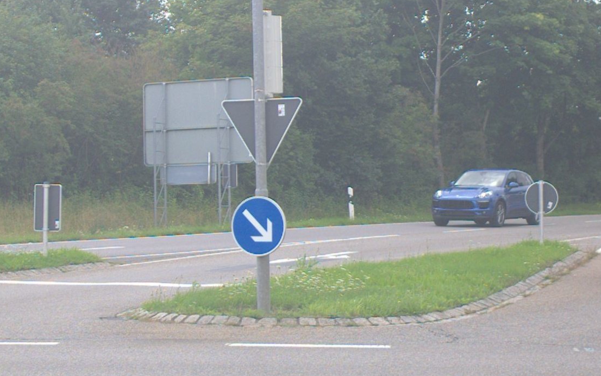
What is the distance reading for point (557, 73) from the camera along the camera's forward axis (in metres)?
72.8

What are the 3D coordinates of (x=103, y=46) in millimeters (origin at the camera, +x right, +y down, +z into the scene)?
(-6345, -4539, 59890)

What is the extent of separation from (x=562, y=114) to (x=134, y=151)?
27.4 metres

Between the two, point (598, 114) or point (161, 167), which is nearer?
point (161, 167)

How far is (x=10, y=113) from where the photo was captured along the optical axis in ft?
159

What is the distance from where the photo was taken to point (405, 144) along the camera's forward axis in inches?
2514

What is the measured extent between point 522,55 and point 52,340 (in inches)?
2206

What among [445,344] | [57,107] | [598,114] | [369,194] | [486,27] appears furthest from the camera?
[598,114]

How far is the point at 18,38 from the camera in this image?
52112 mm

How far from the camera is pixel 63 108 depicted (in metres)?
49.2

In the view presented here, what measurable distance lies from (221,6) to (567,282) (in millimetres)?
35998

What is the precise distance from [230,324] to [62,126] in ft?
101

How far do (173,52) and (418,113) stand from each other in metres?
12.8

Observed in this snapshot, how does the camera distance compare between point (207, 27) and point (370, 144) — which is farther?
point (370, 144)

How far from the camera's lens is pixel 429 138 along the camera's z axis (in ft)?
217

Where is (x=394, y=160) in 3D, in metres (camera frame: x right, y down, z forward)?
(3.21, -0.95, 63.69)

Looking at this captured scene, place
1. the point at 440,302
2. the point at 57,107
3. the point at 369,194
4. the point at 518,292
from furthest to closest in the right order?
1. the point at 369,194
2. the point at 57,107
3. the point at 518,292
4. the point at 440,302

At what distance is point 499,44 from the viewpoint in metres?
71.2

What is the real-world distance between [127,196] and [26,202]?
189 inches

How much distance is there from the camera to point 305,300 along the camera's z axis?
63.5ft

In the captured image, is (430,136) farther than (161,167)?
Yes

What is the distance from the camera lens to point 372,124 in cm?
6255

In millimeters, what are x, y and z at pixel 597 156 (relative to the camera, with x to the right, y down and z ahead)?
(12659, -1340, 79971)
